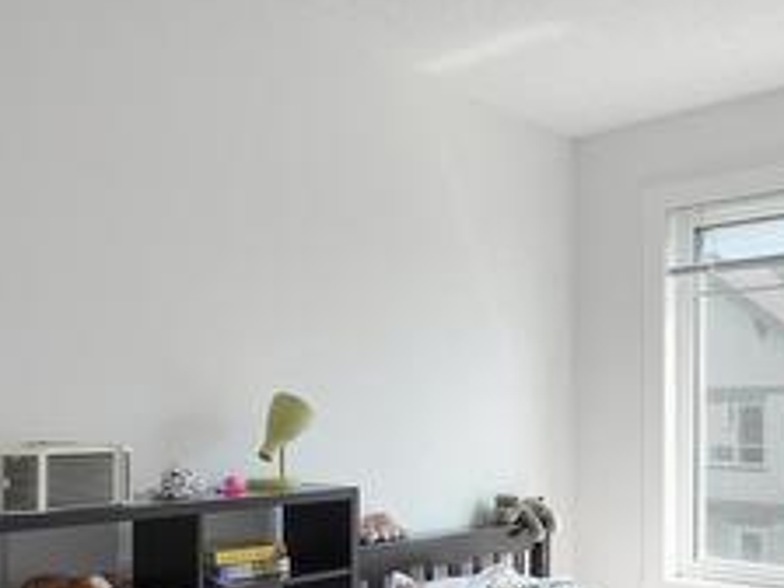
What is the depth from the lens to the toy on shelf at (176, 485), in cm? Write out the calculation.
Edges: (155, 486), (205, 486)
Real size parallel to the image plane ≈ 12.6 cm
Size in pixels = 205 - 155 = 50 px
Focal length ≈ 890 px
Distance from the camera = focal length * real size / size in pixels = 890 * 12.6 / 50 = 224.3 cm
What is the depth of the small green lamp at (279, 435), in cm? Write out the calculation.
Edges: (295, 393), (270, 491)
Real size parallel to the image plane ≈ 27.8 cm
Size in pixels = sqrt((295 - 270)^2 + (491 - 393)^2) = 101 px
Distance from the camera = focal length * real size / size in pixels = 890 * 27.8 / 101 = 245.0 cm
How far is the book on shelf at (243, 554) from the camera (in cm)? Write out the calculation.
Edges: (209, 555), (286, 554)
Real size parallel to the image plane ≈ 20.3 cm
Size in pixels = sqrt((286 - 209)^2 + (555 - 554)^2) = 77 px
Distance from the camera = focal length * real size / size in pixels = 890 * 20.3 / 77 = 234.6 cm
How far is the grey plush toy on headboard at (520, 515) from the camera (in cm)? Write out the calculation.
Edges: (492, 514), (555, 519)
Real size parallel to the image plane ≈ 24.1 cm
Size in pixels = sqrt((555 - 492)^2 + (519 - 514)^2) = 63 px
Distance from the camera = focal length * real size / size in pixels = 890 * 24.1 / 63 = 340.5 cm
